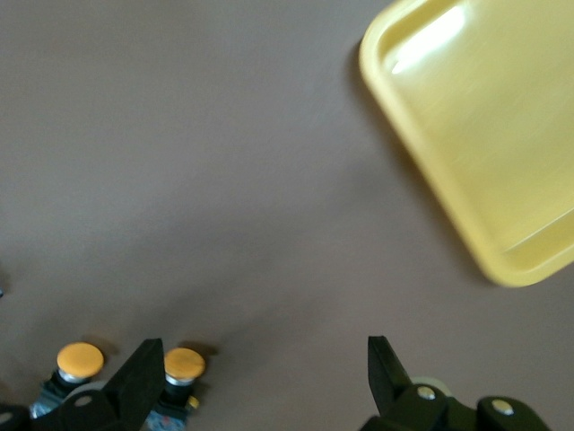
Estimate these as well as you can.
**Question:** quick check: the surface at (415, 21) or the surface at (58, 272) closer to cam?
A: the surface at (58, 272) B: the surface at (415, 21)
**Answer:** B

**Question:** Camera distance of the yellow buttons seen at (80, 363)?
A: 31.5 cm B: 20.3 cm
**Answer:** A

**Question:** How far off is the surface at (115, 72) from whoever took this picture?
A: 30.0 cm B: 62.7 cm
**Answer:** A

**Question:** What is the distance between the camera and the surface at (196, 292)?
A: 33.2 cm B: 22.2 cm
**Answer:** A

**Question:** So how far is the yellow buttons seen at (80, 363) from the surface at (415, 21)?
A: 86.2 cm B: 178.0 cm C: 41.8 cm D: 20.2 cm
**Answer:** C

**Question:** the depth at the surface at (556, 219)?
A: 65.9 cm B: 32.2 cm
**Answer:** B

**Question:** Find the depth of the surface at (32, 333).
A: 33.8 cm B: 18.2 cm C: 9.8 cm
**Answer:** A

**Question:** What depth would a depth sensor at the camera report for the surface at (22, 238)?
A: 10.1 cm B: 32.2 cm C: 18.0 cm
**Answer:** B

